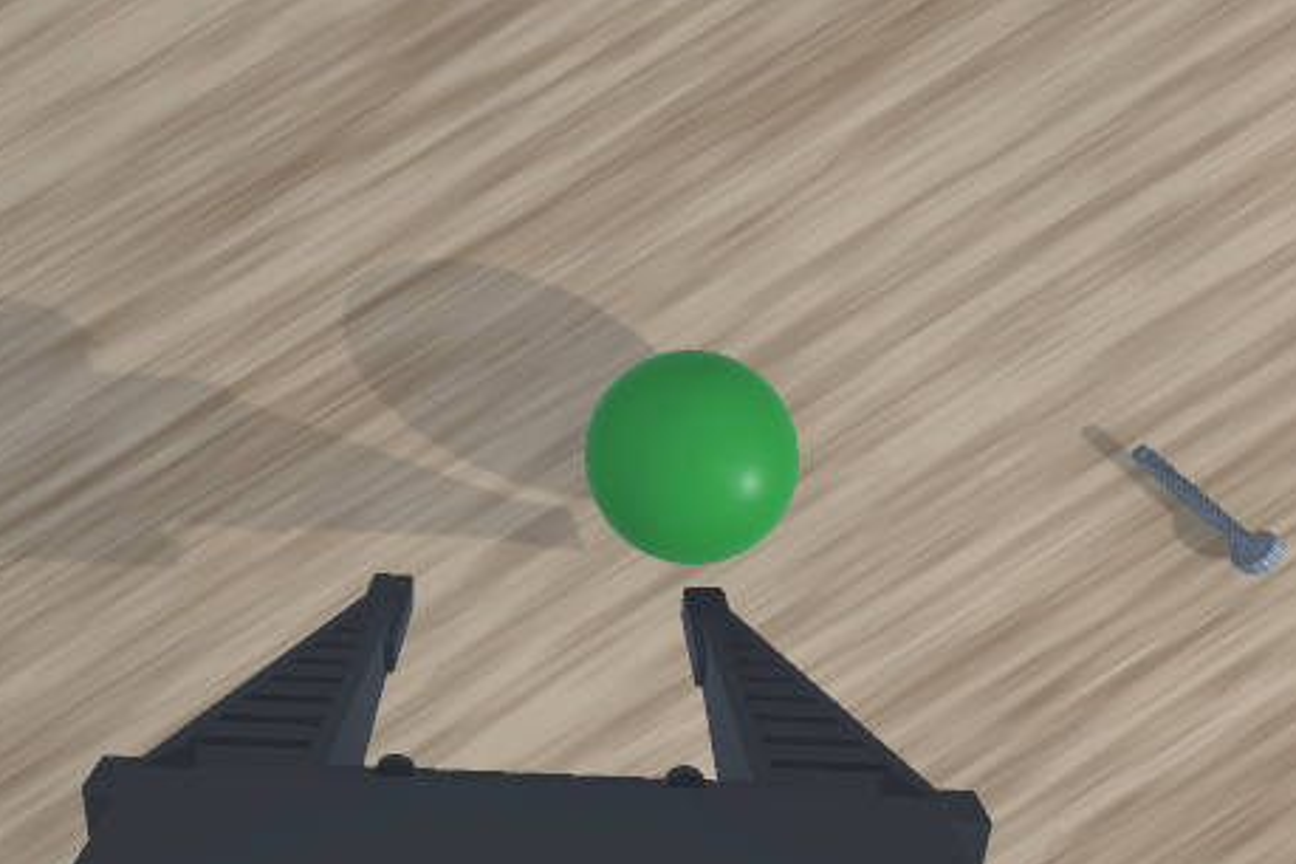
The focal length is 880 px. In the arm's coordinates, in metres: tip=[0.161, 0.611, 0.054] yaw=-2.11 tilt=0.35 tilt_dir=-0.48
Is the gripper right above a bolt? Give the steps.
Bolt: at (1246, 546)
Where the gripper would land: (551, 576)
Offset right in the picture ≈ 0.139 m
Offset up in the picture ≈ 0.012 m
Picture right, in the arm's axes = (cos(yaw), sin(yaw)) = (cos(-2.11), sin(-2.11)) = (-0.513, -0.858)
Picture up, in the arm's axes = (-sin(yaw), cos(yaw)) = (0.858, -0.513)
Move = offset right · picture right + offset up · picture up = 0.139 · (-0.513, -0.858) + 0.012 · (0.858, -0.513) = (-0.061, -0.125) m
Target = tip + move = (0.161, 0.611) + (-0.061, -0.125) = (0.100, 0.486) m
Distance to move = √((-0.061)² + (-0.125)²) = 0.139 m
Lined up (within 0.02 m)? 0.139 ≥ 0.02, so no
